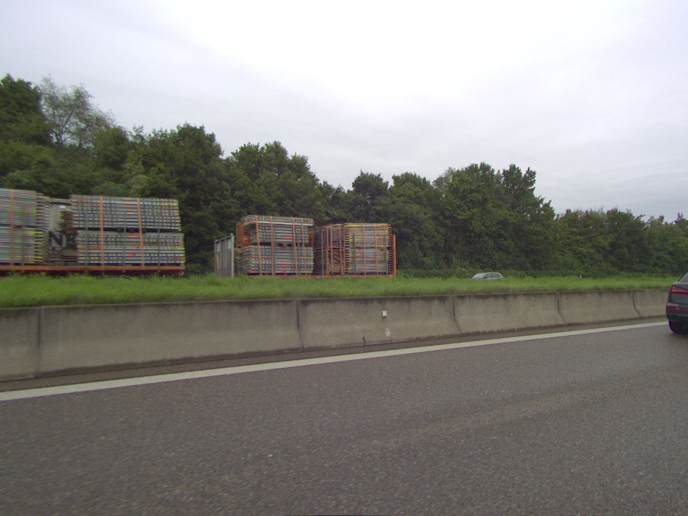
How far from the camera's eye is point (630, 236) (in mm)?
70112

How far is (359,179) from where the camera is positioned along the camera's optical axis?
50164mm

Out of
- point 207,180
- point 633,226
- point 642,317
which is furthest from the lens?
point 633,226

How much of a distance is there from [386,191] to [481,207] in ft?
42.7

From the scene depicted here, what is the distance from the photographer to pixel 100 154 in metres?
35.1

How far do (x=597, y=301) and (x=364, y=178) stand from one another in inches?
1584

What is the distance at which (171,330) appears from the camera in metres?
5.95

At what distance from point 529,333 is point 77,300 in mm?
8020

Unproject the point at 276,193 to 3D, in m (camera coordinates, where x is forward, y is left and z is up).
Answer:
(39.92, 6.39, 5.85)

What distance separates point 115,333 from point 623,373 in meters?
6.82

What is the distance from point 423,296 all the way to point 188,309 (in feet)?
14.6

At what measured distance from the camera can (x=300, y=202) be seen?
134 feet

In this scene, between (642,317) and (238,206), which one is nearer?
(642,317)

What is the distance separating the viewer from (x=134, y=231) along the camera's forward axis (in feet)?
47.4

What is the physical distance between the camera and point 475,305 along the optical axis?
9134mm

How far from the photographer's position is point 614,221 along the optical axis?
71.1 metres

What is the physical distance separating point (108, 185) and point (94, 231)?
22.4 metres

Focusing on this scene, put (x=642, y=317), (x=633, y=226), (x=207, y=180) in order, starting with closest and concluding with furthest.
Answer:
(x=642, y=317) → (x=207, y=180) → (x=633, y=226)

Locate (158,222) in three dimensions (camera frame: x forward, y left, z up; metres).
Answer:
(13.78, 6.05, 1.10)

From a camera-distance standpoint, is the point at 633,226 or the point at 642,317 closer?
the point at 642,317

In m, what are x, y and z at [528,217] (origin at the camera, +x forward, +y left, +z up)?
(60.94, -26.47, 5.56)

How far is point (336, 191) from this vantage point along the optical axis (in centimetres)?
4283

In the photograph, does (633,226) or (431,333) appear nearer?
(431,333)
